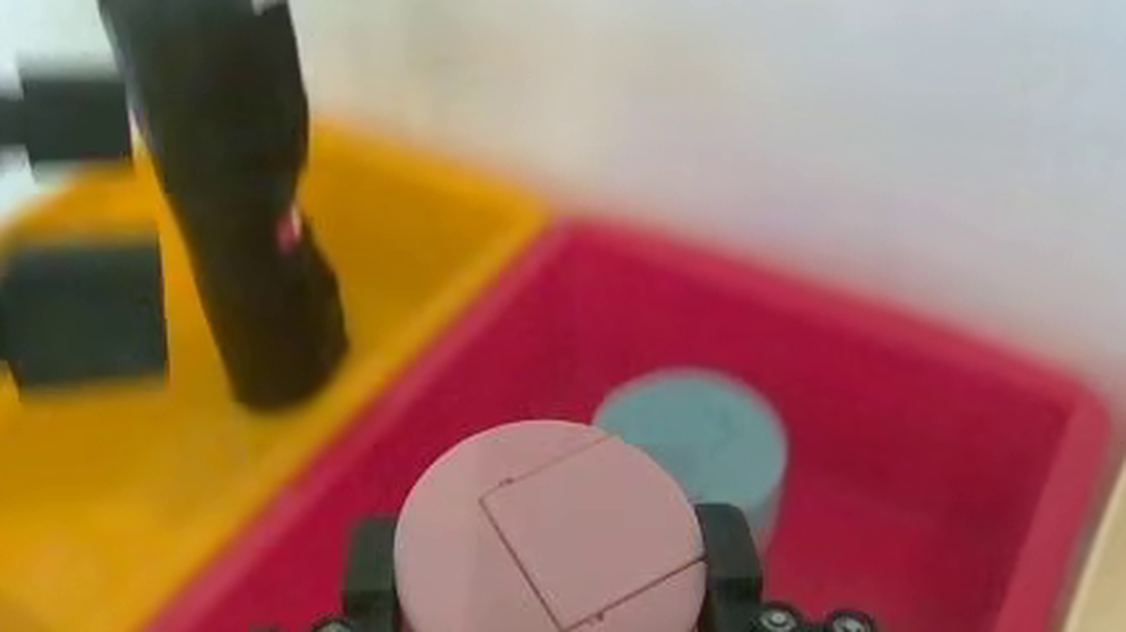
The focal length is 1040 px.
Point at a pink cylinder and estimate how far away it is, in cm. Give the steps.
Position in the image: (547, 547)
Edges: (401, 601), (703, 580)
Size in the image = sqrt((703 - 401)^2 + (601 - 580)^2) = 303 px
Physical size: about 4.5 cm
Distance = focal length * physical size / size in the image = 1040 * 4.5 / 303 = 15.4 cm
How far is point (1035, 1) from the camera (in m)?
0.256
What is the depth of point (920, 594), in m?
0.313
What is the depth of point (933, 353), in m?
0.296
